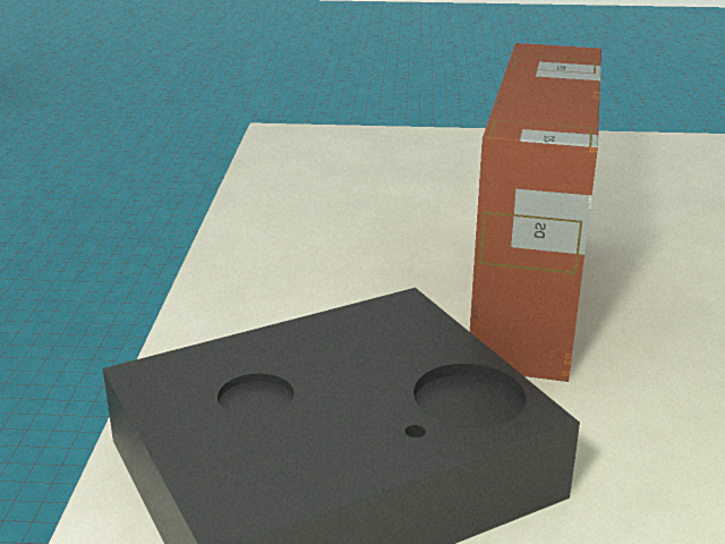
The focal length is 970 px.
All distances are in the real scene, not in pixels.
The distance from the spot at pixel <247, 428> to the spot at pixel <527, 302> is 7 inches.
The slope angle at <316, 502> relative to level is 0°.
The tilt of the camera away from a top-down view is 62°.
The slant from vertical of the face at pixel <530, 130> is 90°.
